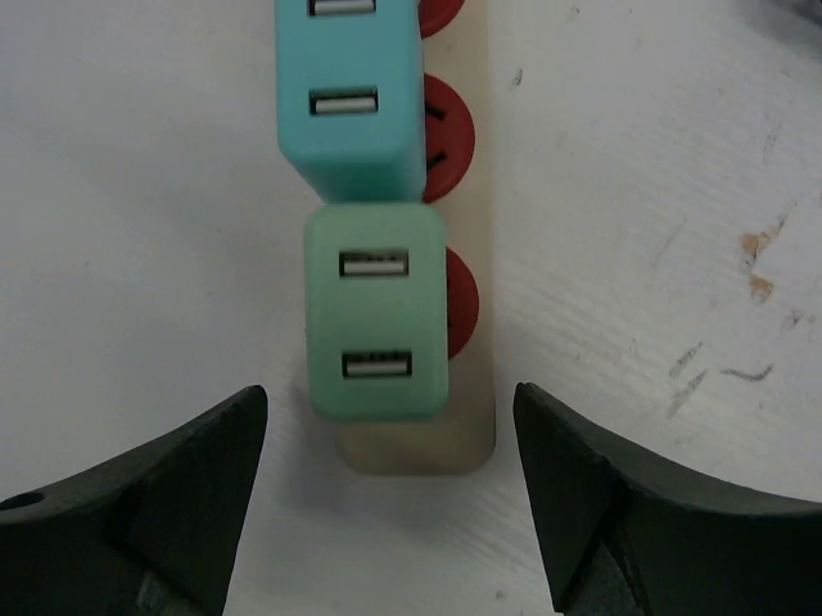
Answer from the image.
> hey, could you tell me where the teal charger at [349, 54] is compared to the gripper's fingertips? i'd like x, y, z in cm, with the camera's axes being x right, y down, z forward.
-0.4, -7.0, -6.1
> Express the teal socket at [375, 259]'s location in a fingertip-centered frame whose axes match the camera (x right, y down, z forward). Units: cm.
0.0, -3.4, -6.0
> Tell me the x, y, z offset in cm from the gripper's fingertips to the power strip, along camera axes x right, y down, z forward.
2.0, 1.9, 1.6
